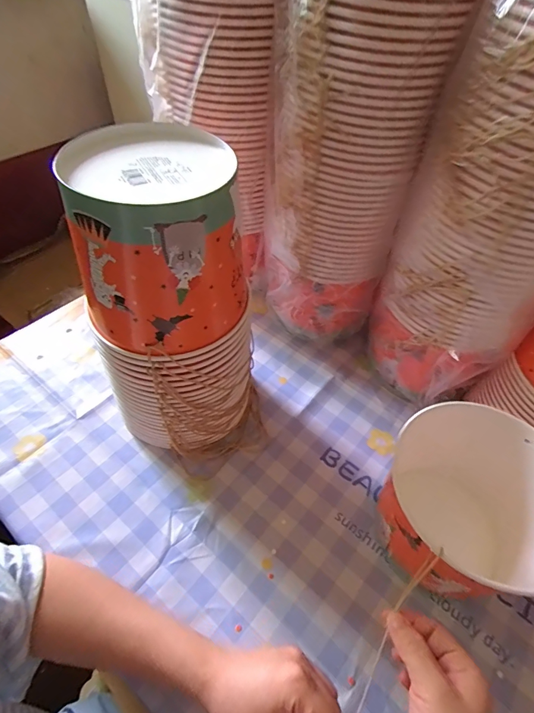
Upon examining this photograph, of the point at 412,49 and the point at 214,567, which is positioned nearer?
the point at 412,49

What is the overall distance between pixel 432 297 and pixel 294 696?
35.8 centimetres

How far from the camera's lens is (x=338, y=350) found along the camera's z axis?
605 millimetres

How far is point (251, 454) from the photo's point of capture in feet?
1.588

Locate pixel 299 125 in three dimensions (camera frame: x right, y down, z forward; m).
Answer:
(0.031, -0.221, 0.378)

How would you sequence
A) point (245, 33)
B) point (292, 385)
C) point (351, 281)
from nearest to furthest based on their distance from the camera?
point (245, 33)
point (351, 281)
point (292, 385)

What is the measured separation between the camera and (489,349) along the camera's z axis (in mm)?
392

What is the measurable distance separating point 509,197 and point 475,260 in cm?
6.1

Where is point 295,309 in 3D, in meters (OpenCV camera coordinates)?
(0.039, -0.065, 0.549)

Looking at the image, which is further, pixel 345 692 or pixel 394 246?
pixel 394 246

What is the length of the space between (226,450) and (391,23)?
0.437 meters

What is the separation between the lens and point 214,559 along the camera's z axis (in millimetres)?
407

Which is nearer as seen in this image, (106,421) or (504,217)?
(504,217)

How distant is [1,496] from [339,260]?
1.522 ft

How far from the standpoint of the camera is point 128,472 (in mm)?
457

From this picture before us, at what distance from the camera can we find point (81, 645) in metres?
0.312

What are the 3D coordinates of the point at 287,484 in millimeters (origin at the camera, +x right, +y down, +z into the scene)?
(24, 151, 465)

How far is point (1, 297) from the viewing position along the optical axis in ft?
3.043

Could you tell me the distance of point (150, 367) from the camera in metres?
0.353

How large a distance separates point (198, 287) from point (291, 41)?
229 mm

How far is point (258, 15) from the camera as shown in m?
0.377

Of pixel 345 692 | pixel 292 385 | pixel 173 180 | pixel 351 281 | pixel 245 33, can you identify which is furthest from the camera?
pixel 292 385

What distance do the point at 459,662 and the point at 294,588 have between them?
0.165m
